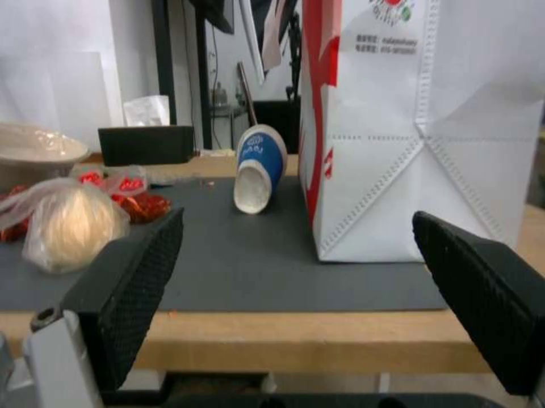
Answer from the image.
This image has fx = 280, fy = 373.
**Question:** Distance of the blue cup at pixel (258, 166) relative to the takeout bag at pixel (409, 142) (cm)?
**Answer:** about 20.6 centimeters

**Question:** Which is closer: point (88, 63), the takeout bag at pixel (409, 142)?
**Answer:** the takeout bag at pixel (409, 142)

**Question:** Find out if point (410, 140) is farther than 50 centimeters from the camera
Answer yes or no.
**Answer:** no

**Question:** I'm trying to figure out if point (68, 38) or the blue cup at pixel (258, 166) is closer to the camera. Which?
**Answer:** the blue cup at pixel (258, 166)

